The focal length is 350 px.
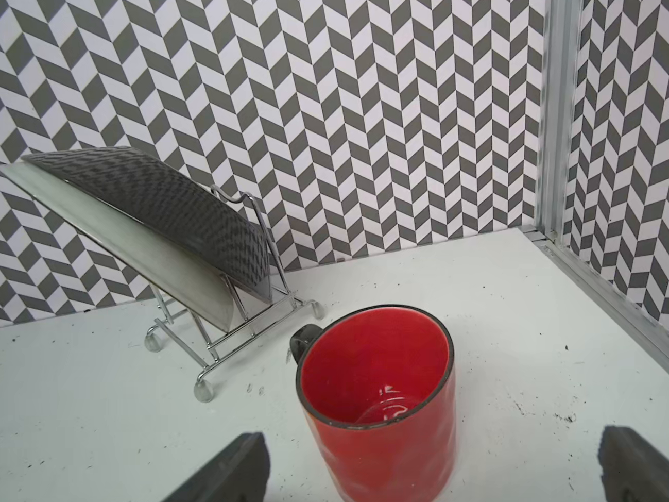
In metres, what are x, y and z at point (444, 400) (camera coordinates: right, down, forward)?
(0.059, 0.074, 0.177)

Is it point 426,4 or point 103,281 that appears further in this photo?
point 103,281

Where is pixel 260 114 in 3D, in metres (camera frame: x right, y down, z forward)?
(-0.081, -0.151, 0.430)

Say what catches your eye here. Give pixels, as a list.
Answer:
- tilted dish (152, 221)
- red mug (377, 413)

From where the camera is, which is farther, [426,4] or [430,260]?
[430,260]

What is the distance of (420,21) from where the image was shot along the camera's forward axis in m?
0.385

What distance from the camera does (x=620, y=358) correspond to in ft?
0.853

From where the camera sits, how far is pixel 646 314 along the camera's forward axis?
0.313 metres

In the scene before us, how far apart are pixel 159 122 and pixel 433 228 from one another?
1.196 ft

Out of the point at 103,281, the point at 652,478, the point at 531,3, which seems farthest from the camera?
the point at 103,281

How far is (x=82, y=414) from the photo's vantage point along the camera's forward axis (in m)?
0.358

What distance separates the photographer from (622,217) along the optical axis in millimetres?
338

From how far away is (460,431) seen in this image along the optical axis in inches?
9.52

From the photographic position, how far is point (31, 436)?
0.352 metres

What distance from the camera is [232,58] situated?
1.333ft

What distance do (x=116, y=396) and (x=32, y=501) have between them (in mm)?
84

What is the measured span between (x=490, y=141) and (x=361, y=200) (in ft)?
0.646

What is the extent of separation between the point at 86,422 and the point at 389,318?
0.286 m
